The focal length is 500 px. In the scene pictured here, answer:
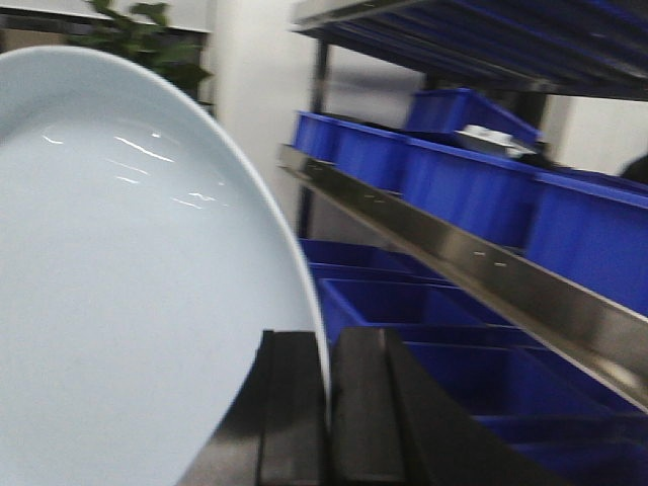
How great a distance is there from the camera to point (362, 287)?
80.56 inches

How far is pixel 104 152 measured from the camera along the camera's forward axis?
0.16 m

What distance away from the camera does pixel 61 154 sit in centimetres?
16.5

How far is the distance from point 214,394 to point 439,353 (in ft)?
4.69

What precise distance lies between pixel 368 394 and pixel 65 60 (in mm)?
133

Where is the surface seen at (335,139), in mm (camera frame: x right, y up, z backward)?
(39, 320, -1863)

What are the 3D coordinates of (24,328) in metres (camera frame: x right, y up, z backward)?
(-0.095, -0.033, -0.160)

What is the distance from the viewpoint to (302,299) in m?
0.14

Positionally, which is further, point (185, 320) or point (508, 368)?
point (508, 368)

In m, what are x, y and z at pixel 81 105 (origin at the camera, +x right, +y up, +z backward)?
(-0.079, 0.039, -0.163)

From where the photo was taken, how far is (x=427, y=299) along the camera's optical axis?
2.13m

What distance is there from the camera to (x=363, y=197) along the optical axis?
148.9 cm

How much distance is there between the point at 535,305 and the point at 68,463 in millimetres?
720

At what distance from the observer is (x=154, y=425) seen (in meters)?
0.15

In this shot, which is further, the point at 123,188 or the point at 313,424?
the point at 123,188

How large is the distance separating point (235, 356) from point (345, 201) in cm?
148.4

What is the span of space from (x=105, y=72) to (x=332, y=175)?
161.8cm

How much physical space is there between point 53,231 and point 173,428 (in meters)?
0.07

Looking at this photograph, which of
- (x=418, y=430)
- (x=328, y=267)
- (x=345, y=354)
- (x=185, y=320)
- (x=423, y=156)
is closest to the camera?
(x=418, y=430)

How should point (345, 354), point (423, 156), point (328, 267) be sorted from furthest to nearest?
point (328, 267)
point (423, 156)
point (345, 354)

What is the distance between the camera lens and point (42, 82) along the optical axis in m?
0.16

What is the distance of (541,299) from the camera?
0.74m

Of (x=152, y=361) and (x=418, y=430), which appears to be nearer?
(x=418, y=430)
